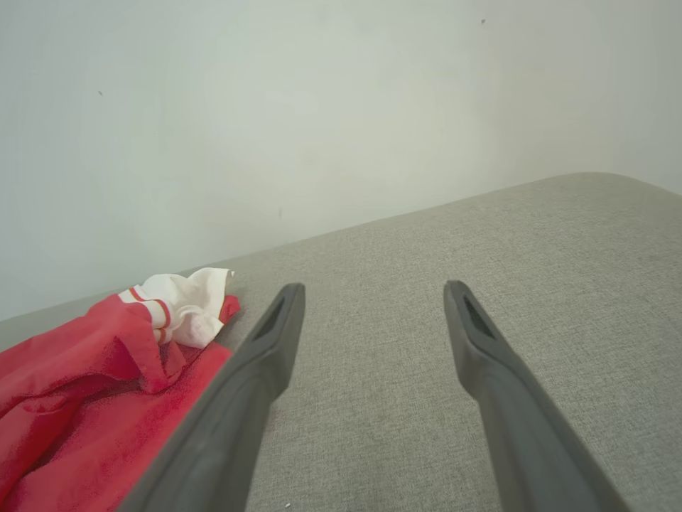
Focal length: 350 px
> Could you estimate how far the surface at x=305, y=242 is from the camera?
The z-distance from the camera to the surface at x=305, y=242 is 18.1 inches.
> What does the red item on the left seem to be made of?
Soft fabric
> Of the surface at x=666, y=467 and the surface at x=356, y=111, which lies nearer to the camera?
Depth-wise, of the surface at x=666, y=467 and the surface at x=356, y=111, the nearer is the surface at x=666, y=467.
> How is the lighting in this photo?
The lighting is bright, soft and fairly even, with no harsh shadows.
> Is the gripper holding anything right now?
No, its two fingers are open with nothing between them.
> Looking at this photo, what's the depth of the garment at x=73, y=405?
The z-distance from the camera to the garment at x=73, y=405 is 9.0 inches.
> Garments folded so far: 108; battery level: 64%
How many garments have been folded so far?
So far, 108 garments have been folded.
